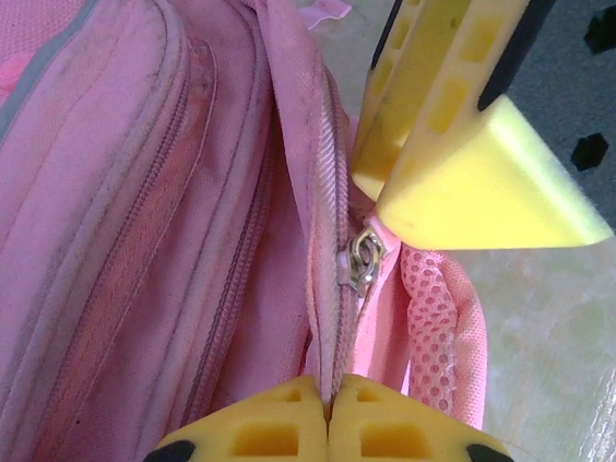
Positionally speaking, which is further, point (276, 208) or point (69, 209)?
point (276, 208)

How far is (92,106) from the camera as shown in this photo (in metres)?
0.13

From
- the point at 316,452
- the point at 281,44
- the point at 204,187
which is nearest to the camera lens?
the point at 316,452

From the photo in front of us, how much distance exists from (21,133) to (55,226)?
4.6 cm

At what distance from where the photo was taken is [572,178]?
65 millimetres

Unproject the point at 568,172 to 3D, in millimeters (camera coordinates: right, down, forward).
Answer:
(40, -9, 64)

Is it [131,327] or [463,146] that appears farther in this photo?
[131,327]

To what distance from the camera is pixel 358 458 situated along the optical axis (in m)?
0.06

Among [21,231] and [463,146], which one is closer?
[463,146]

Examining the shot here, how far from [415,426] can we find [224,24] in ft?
0.43

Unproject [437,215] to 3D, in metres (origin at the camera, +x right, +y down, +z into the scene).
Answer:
(0.025, -0.003, 0.082)

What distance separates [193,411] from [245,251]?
0.148 feet

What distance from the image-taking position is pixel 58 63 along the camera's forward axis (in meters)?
0.14

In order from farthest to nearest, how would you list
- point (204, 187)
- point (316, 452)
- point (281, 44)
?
1. point (204, 187)
2. point (281, 44)
3. point (316, 452)

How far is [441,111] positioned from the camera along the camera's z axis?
7.3 centimetres

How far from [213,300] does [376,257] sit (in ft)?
0.17

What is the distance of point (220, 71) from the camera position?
13.5cm

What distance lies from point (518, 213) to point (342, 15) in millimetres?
301

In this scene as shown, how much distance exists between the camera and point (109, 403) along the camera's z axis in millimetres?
112

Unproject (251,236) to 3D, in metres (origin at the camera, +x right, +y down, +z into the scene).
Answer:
(-0.016, 0.002, 0.125)

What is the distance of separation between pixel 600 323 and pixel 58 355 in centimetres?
24.5

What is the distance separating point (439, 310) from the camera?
13.4 centimetres

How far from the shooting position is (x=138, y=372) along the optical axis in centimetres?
11.3
